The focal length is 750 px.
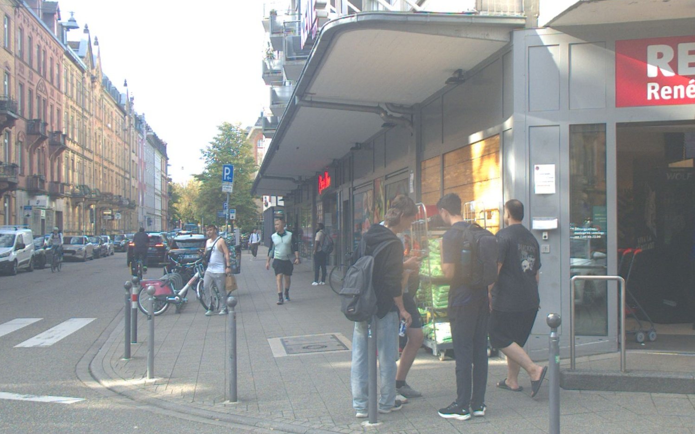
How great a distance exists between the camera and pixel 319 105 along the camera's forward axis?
12.2 metres

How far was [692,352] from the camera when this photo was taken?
7.71 metres

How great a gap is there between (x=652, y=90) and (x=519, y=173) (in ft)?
5.15

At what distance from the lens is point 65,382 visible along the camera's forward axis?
8167 mm

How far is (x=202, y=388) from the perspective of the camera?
757 cm

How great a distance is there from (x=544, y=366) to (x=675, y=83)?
333 centimetres

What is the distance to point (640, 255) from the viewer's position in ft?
33.9

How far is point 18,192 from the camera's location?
44.1 meters

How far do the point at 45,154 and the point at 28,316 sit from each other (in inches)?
1674

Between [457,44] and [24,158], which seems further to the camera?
[24,158]

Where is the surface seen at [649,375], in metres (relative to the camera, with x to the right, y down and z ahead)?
(2.71, 1.35, 6.69)

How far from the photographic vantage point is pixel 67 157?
61.4 meters

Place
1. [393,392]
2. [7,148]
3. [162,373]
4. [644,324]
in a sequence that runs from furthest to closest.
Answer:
[7,148]
[644,324]
[162,373]
[393,392]

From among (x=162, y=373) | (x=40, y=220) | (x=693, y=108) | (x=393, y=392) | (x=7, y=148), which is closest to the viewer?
(x=393, y=392)

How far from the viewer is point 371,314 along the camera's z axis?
19.6 ft

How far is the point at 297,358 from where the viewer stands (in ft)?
29.9

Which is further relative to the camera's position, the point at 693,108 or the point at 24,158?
the point at 24,158

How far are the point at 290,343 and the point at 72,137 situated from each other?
5902 cm

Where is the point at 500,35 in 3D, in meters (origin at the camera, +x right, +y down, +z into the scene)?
(1.69, -1.90, 8.26)

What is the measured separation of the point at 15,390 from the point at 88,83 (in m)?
67.7

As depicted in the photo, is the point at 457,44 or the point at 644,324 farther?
the point at 644,324

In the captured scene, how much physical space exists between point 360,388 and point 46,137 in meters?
49.5

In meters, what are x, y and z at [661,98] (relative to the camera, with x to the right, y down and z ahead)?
(3.20, -1.15, 7.65)
